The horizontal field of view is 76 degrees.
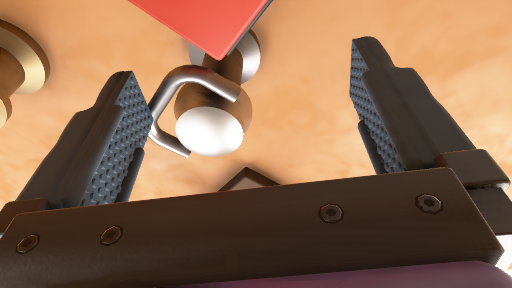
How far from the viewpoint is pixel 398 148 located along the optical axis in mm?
89

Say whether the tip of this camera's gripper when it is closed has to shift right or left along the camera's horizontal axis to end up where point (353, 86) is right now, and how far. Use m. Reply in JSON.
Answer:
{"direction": "right", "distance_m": 0.047}

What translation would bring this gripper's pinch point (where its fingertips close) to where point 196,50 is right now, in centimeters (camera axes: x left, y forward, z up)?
(3.4, 6.5, 3.3)

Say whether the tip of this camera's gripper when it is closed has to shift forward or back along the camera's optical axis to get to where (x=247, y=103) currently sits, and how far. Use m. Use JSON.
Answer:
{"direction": "forward", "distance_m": 0.020}

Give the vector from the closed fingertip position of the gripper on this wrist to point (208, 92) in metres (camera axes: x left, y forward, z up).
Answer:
(0.018, 0.011, -0.003)

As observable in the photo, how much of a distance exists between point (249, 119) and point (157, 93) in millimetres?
49

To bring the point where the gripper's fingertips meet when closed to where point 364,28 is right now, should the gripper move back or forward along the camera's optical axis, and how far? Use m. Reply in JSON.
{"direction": "forward", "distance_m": 0.063}

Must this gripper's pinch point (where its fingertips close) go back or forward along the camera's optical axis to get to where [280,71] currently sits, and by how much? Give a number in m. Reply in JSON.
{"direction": "forward", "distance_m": 0.087}

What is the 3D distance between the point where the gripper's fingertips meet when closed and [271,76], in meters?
0.094

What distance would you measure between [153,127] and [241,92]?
0.049m

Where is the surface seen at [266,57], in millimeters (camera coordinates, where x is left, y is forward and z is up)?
(-7, 230, 60)

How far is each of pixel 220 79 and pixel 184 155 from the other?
5.3 cm

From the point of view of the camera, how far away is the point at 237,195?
69 mm

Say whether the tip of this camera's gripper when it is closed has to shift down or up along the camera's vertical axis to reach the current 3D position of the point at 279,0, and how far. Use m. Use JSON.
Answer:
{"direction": "up", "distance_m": 0.060}

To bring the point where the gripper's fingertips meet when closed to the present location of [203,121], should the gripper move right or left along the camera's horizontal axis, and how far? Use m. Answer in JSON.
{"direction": "left", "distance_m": 0.020}

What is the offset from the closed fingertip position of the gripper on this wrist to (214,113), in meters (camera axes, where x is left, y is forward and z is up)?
(0.014, 0.005, -0.014)

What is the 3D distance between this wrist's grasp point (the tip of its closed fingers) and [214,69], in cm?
4.2

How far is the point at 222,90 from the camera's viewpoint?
151mm

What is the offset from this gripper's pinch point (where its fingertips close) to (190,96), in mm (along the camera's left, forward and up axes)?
(27, 13, -5)

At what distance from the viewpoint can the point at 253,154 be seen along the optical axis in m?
0.298
